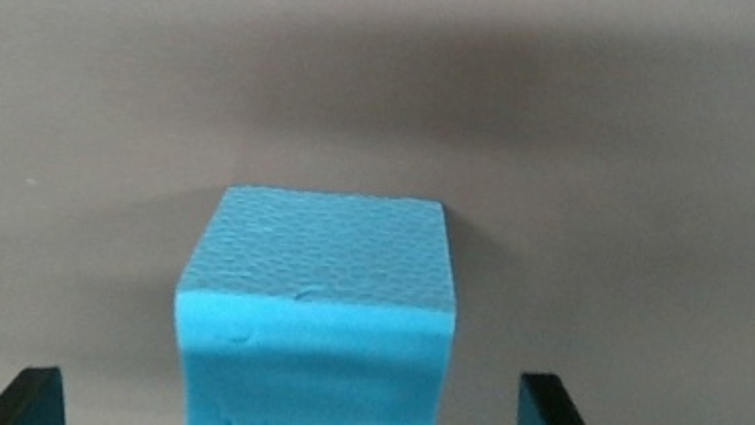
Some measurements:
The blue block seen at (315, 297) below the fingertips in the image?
no
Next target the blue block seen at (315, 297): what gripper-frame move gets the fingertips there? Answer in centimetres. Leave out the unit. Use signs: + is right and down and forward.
(0.3, -1.7, 1.0)
